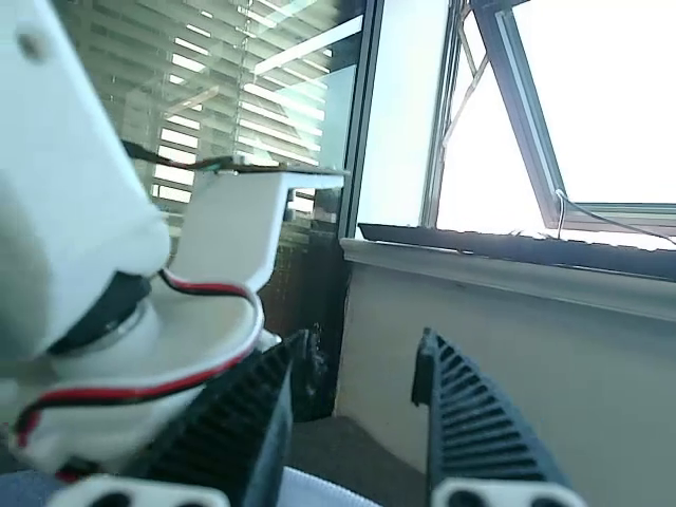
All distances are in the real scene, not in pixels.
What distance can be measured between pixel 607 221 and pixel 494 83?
0.277 metres

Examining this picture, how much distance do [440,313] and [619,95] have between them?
1.294 feet

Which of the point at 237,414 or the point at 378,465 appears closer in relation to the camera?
the point at 237,414

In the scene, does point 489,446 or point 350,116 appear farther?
point 350,116

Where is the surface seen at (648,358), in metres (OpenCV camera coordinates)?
(0.255, 0.090, 0.411)

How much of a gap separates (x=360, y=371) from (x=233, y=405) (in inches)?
24.91

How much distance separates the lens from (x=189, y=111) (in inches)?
24.73

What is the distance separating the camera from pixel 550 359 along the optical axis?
0.479 m

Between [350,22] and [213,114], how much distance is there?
245mm

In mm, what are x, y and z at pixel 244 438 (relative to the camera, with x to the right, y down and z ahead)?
(-20, 35, 90)

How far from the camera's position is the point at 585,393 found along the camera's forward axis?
17.65 inches

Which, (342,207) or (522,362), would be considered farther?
(342,207)

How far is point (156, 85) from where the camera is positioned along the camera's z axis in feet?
1.978

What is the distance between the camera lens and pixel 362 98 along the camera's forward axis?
71.7 cm

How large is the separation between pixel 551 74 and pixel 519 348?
450 mm

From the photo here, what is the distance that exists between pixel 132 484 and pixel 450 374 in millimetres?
66

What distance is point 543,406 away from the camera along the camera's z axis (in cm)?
47.8

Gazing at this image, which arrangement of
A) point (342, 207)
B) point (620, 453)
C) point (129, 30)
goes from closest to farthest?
point (620, 453) < point (129, 30) < point (342, 207)

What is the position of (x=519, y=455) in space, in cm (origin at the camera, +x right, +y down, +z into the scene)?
(2.9, 3.5, 8.3)

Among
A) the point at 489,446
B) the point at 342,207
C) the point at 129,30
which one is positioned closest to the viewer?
the point at 489,446

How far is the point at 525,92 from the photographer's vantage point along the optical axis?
28.97 inches

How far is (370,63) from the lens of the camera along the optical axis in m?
0.714

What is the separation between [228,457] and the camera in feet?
0.279
